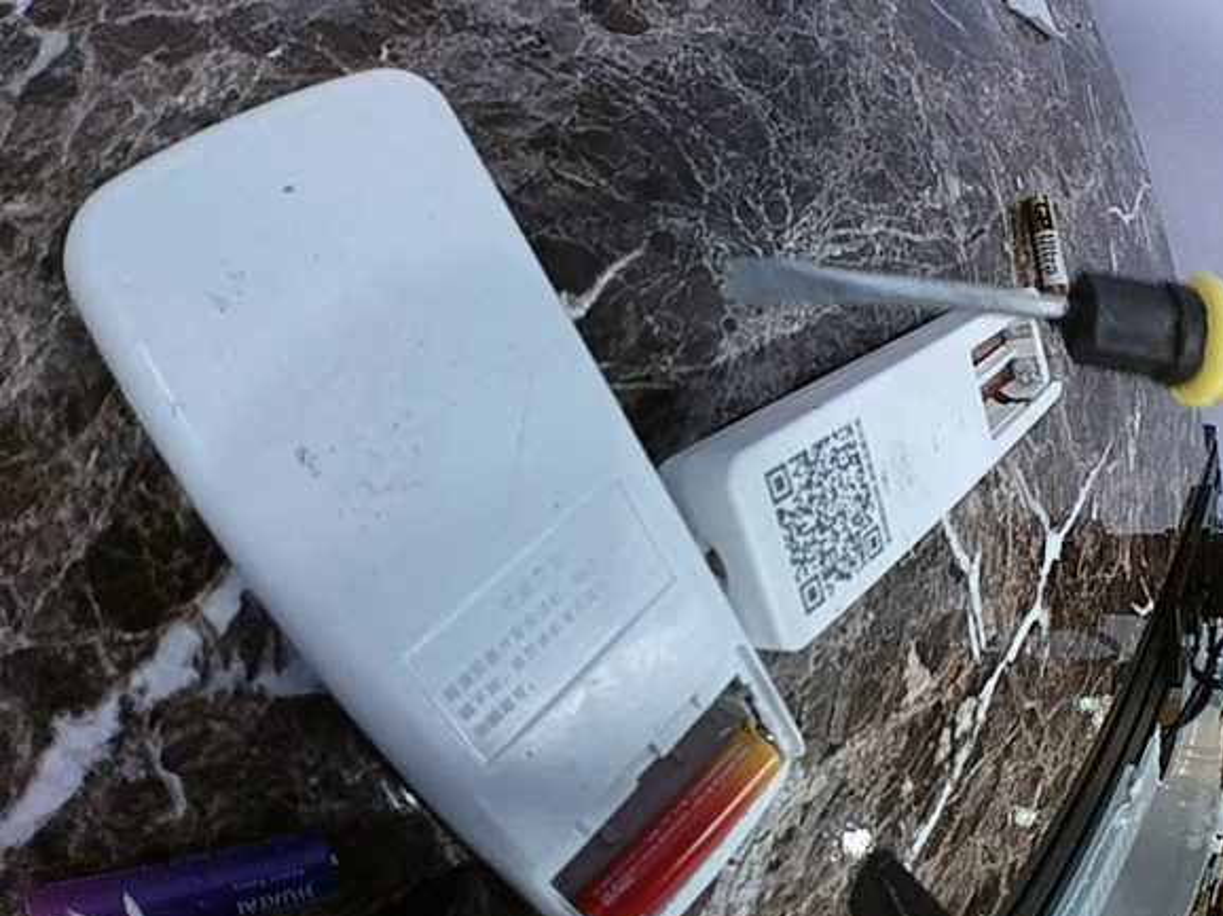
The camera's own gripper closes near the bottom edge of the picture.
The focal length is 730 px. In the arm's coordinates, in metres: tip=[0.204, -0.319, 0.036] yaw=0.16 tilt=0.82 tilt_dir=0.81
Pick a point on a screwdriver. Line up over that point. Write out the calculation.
Screwdriver: at (1219, 347)
Spot straight below the gripper: (629, 870)
Error right in the picture ≈ 0.043 m
Error up in the picture ≈ 0.073 m
Picture right, in the arm's axes = (cos(yaw), sin(yaw)) = (cos(0.16), sin(0.16)) = (0.987, 0.159)
Picture up, in the arm's axes = (-sin(yaw), cos(yaw)) = (-0.159, 0.987)
Move = error right × picture right + error up × picture up = 0.043 × (0.987, 0.159) + 0.073 × (-0.159, 0.987) = (0.031, 0.079) m
Goal = tip + move = (0.204, -0.319) + (0.031, 0.079) = (0.235, -0.240) m
Distance to move = √(0.031² + 0.079²) = 0.085 m
Lined up to begin with (within 0.02 m)? 0.085 ≥ 0.02, so no
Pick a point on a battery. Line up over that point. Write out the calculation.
Battery: at (1050, 265)
Spot straight below the gripper: (629, 870)
Error right in the picture ≈ 0.206 m
Error up in the picture ≈ 0.150 m
Picture right, in the arm's axes = (cos(yaw), sin(yaw)) = (cos(0.16), sin(0.16)) = (0.987, 0.159)
Picture up, in the arm's axes = (-sin(yaw), cos(yaw)) = (-0.159, 0.987)
Move = error right × picture right + error up × picture up = 0.206 × (0.987, 0.159) + 0.150 × (-0.159, 0.987) = (0.179, 0.181) m
Goal = tip + move = (0.204, -0.319) + (0.179, 0.181) = (0.383, -0.138) m
Distance to move = √(0.179² + 0.181²) = 0.255 m
Lined up to begin with (within 0.02 m)? 0.255 ≥ 0.02, so no
